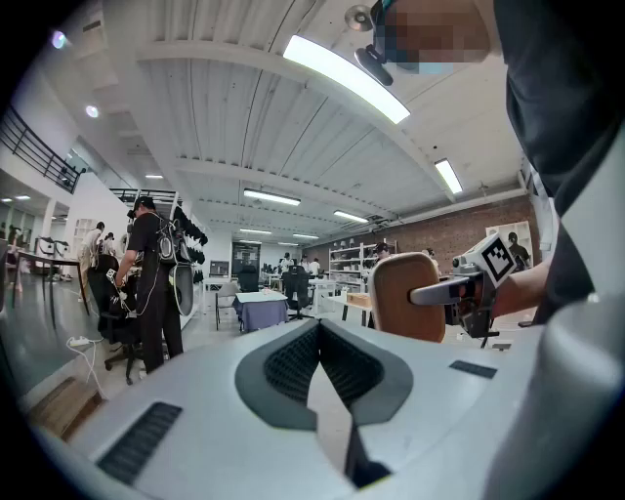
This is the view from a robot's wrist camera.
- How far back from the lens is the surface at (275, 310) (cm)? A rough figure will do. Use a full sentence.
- The camera sees the surface at (275, 310) at a depth of 204 cm.
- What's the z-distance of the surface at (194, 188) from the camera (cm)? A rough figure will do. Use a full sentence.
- The surface at (194, 188) has a depth from the camera of 279 cm.
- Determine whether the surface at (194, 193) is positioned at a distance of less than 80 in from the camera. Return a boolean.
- False
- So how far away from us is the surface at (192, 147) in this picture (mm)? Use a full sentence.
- The camera is separated from the surface at (192, 147) by 1633 mm.
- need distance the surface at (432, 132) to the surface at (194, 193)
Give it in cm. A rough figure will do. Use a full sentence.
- Going straight from the surface at (432, 132) to the surface at (194, 193) covers 495 cm.
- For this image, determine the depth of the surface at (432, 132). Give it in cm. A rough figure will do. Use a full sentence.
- Measured from the camera, the surface at (432, 132) is 137 cm away.
